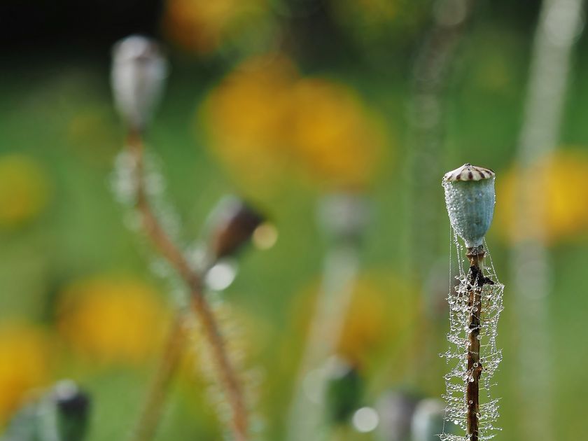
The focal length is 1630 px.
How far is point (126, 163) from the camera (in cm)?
30.3
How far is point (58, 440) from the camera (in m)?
0.286
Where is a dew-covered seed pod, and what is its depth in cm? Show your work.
Location: (138, 78)
Opposite edges: (137, 131), (138, 35)
Span in the image = sqrt((138 - 137)^2 + (131 - 35)^2) = 96 px
Real span ≈ 1.8 cm
Distance from the camera = focal length * real span / span in the image = 1630 * 1.8 / 96 = 30.6 cm
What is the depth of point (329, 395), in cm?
29.4
